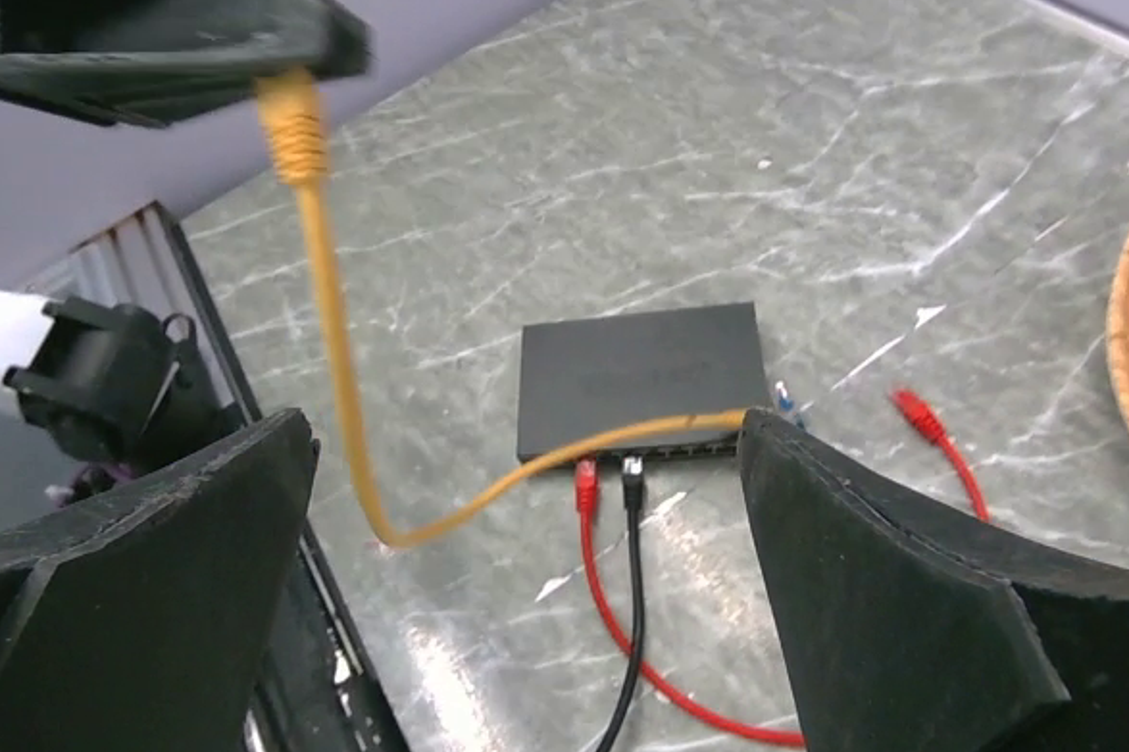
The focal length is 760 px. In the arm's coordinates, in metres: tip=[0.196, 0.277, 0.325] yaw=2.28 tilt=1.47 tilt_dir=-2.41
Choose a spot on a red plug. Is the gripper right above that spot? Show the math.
Red plug: at (587, 472)
Spot straight below the gripper: (678, 692)
Error right in the image ≈ -0.044 m
Error up in the image ≈ 0.125 m
Image right, in the arm's axes = (cos(yaw), sin(yaw)) = (cos(2.28), sin(2.28)) = (-0.651, 0.759)
Image up, in the arm's axes = (-sin(yaw), cos(yaw)) = (-0.759, -0.651)
Move = error right * image right + error up * image up = -0.044 * (-0.651, 0.759) + 0.125 * (-0.759, -0.651) = (-0.066, -0.115) m
Goal = tip + move = (0.196, 0.277) + (-0.066, -0.115) = (0.130, 0.162) m
Distance to move = sqrt((-0.066)^2 + (-0.115)^2) = 0.133 m
Lined up (within 0.02 m)? 0.133 >= 0.02, so no
